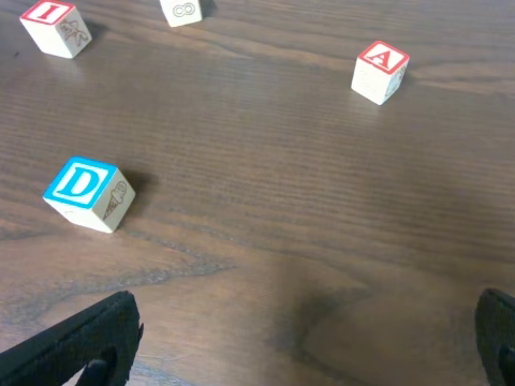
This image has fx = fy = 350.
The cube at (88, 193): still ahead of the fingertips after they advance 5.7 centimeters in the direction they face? yes
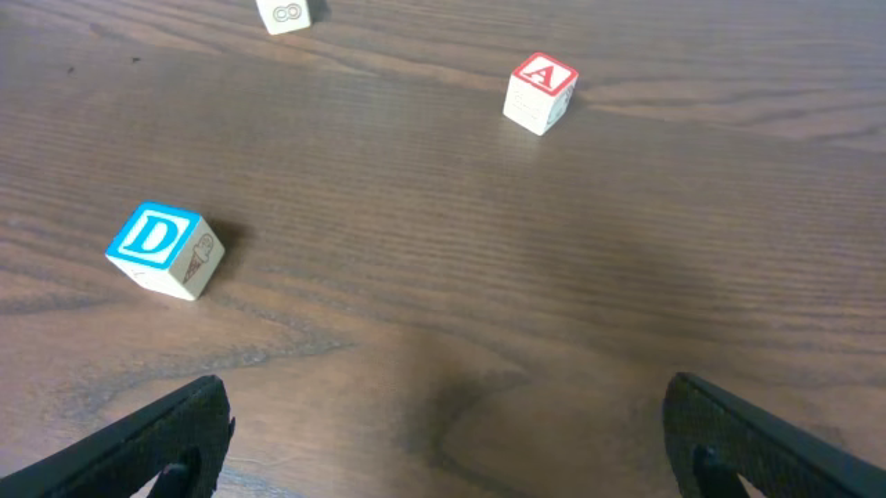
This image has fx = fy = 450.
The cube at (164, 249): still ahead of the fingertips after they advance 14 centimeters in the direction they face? no
